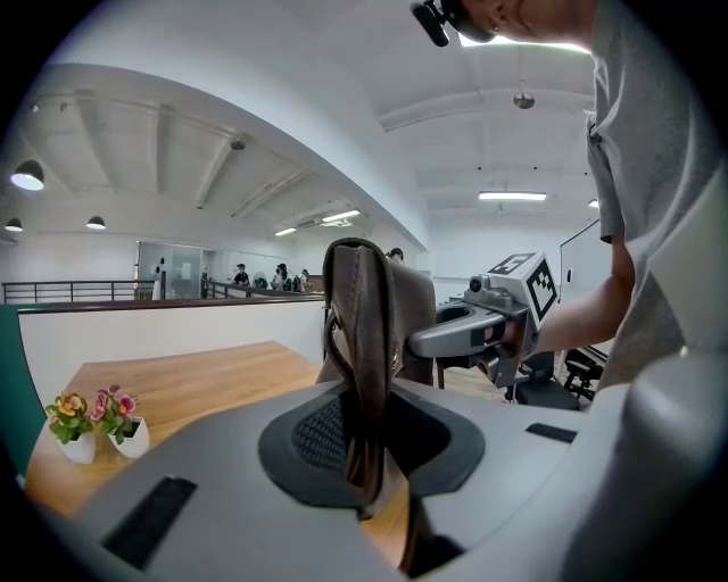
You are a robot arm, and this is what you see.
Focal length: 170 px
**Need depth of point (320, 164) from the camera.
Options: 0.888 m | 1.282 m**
1.282 m

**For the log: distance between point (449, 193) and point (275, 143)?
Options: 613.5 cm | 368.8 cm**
368.8 cm

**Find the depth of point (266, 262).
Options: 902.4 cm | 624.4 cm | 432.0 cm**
624.4 cm

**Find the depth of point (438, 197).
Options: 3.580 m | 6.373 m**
3.580 m

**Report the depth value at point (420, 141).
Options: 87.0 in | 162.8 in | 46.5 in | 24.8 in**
87.0 in

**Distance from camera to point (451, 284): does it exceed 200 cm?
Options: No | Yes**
Yes

